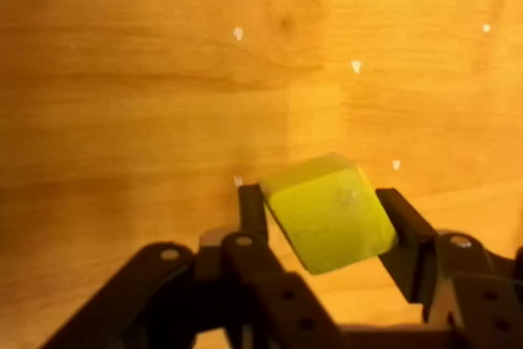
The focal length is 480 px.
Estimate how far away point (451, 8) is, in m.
0.266
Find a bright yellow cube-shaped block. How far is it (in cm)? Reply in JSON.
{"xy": [329, 214], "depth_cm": 14.9}
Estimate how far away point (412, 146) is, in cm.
27.8
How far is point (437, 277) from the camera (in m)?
0.117
